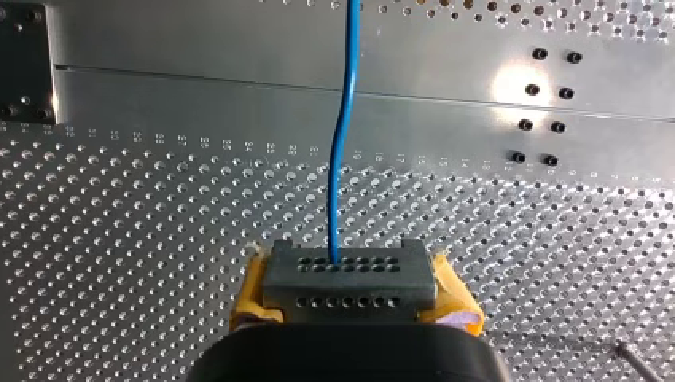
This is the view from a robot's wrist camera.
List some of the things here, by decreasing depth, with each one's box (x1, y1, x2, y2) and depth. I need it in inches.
- metal rod: [616, 342, 662, 382]; 19.7 in
- black metal plate: [0, 2, 56, 124]; 16.3 in

